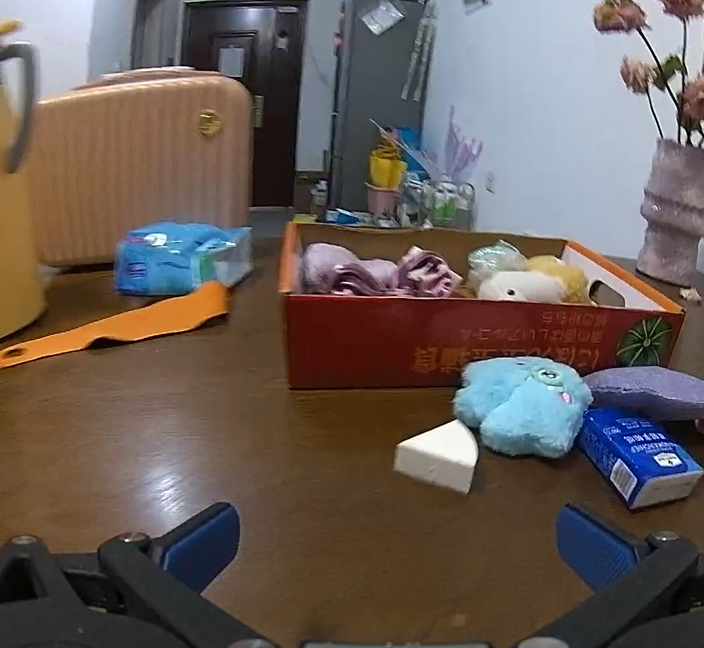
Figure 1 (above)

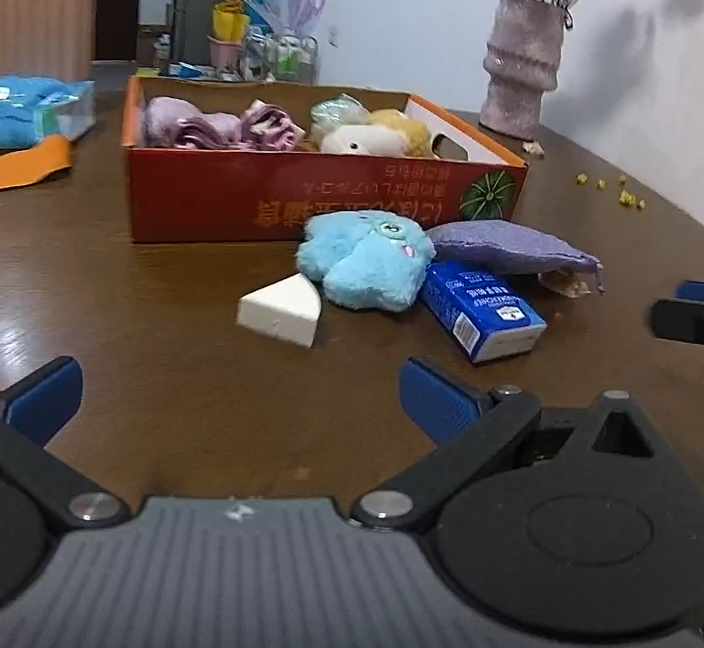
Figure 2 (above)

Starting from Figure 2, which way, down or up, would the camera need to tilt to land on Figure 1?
up
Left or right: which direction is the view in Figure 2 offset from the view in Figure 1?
right
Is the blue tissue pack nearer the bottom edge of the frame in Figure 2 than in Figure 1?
no
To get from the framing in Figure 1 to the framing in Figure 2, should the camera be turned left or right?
right
